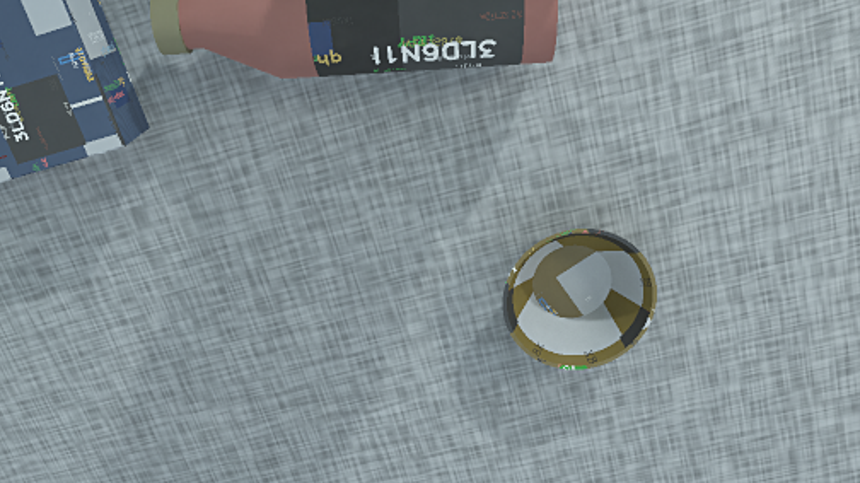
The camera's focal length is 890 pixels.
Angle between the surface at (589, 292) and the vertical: 90 deg
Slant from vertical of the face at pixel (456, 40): 62 deg
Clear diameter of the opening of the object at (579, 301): 7.9 cm
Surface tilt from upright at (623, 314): 31 deg
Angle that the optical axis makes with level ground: 71 deg
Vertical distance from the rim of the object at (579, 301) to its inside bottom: 2.8 cm
